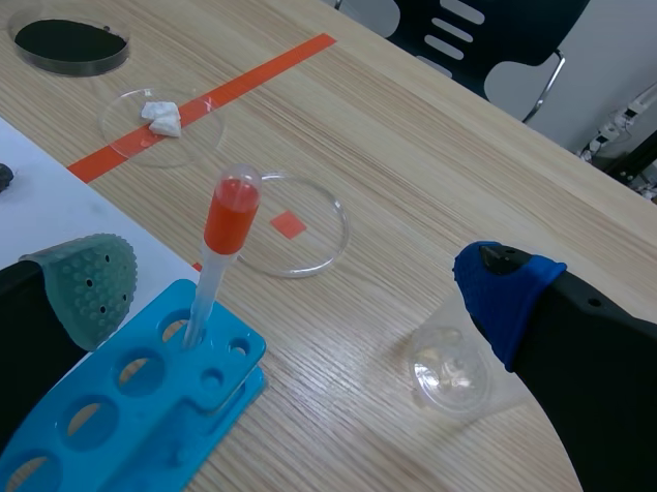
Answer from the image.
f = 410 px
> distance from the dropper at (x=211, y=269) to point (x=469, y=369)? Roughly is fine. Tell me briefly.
Around 6 inches, point to point.
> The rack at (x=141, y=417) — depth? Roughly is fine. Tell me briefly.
The depth is 6 inches.
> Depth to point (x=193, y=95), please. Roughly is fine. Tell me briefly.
It's 14 inches away.
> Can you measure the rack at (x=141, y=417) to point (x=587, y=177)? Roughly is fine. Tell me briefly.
I'd say 18 inches.
